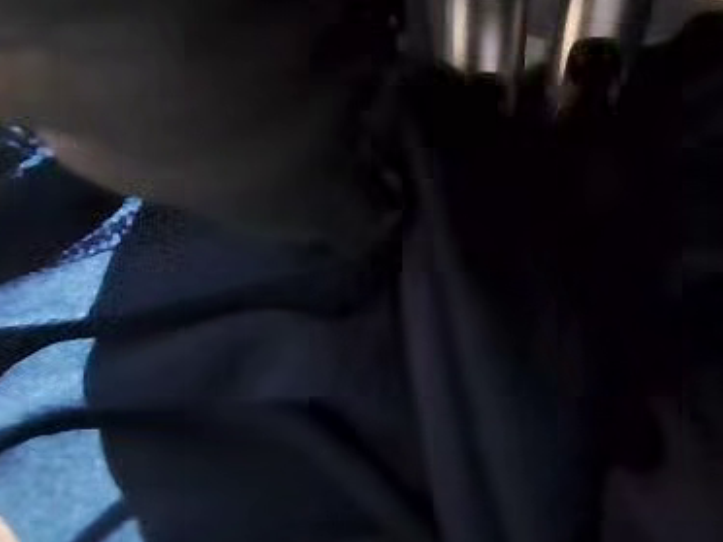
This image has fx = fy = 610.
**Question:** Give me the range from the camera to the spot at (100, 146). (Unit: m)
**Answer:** 0.084 metres

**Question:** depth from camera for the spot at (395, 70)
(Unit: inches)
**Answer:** 3.9 inches

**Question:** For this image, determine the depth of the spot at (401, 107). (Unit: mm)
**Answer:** 101 millimetres

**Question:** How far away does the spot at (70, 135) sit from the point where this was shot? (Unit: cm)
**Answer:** 8.2 centimetres

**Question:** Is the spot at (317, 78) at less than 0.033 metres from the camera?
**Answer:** no

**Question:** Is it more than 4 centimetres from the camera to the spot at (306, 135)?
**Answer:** yes

